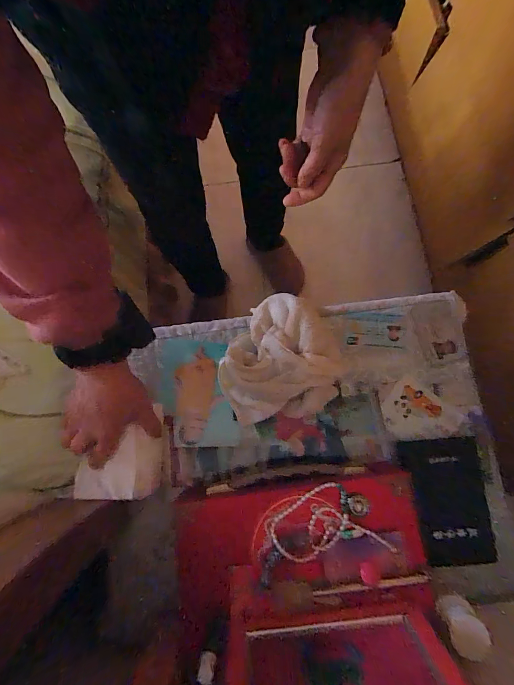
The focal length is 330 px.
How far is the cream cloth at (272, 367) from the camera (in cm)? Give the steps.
Edges: (288, 294), (288, 417)
Real size: about 16.1 cm
Size in pixels = 417 - 294 = 123 px
Depth = focal length * real size / size in pixels = 330 * 16.1 / 123 = 43.2 cm
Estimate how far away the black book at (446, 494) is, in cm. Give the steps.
Edges: (433, 439), (456, 567)
Real size: about 16.5 cm
Size in pixels = sqrt((456 - 433)^2 + (567 - 439)^2) = 130 px
Depth = focal length * real size / size in pixels = 330 * 16.5 / 130 = 41.9 cm
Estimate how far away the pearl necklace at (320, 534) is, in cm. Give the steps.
Edges: (258, 552), (400, 552)
Real size: about 14.8 cm
Size in pixels = 400 - 258 = 142 px
Depth = focal length * real size / size in pixels = 330 * 14.8 / 142 = 34.4 cm
